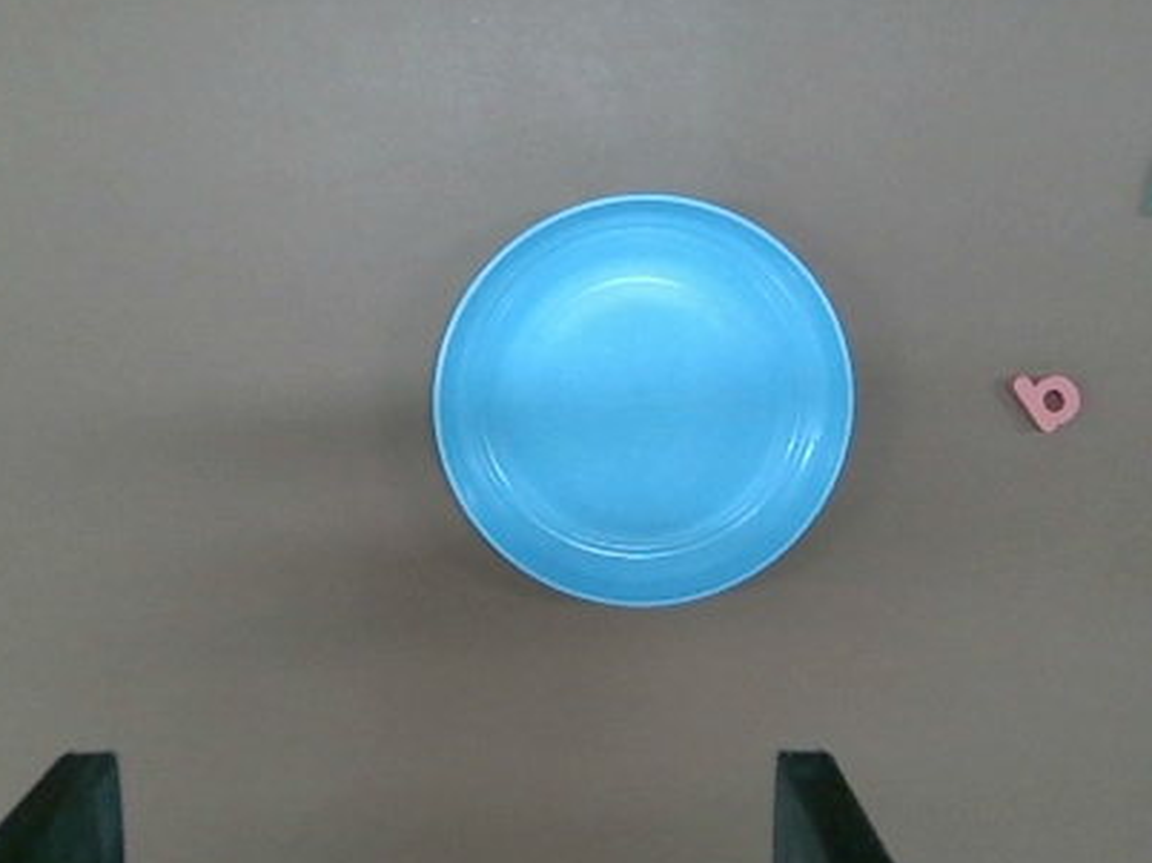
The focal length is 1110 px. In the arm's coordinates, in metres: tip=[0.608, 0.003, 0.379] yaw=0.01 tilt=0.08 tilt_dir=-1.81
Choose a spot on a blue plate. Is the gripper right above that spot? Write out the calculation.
Blue plate: at (643, 371)
Spot straight below the gripper: (515, 358)
Offset right in the image ≈ 0.062 m
Offset up in the image ≈ -0.008 m
Image right, in the arm's axes = (cos(yaw), sin(yaw)) = (cos(0.01), sin(0.01)) = (1.000, 0.010)
Image up, in the arm's axes = (-sin(yaw), cos(yaw)) = (-0.010, 1.000)
Move = offset right × image right + offset up × image up = 0.062 × (1.000, 0.010) + (-0.008) × (-0.010, 1.000) = (0.062, -0.007) m
New position = tip + move = (0.608, 0.003) + (0.062, -0.007) = (0.670, -0.004) m
Distance to move = √(0.062² + (-0.007)²) = 0.062 m
Lined up (within 0.02 m)? 0.062 ≥ 0.02, so no
